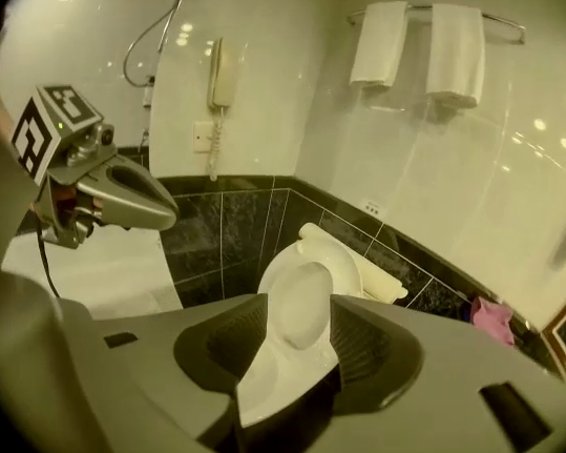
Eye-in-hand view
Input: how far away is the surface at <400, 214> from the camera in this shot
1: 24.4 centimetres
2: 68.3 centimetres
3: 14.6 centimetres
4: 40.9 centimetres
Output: 4
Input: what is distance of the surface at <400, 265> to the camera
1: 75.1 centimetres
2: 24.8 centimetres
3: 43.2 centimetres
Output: 3
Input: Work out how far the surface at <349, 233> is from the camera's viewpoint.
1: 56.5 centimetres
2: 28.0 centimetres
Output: 1
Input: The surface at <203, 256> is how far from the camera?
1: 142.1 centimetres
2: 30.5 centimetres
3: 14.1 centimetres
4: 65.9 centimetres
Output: 4
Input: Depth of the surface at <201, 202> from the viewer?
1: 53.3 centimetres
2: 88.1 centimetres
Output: 1
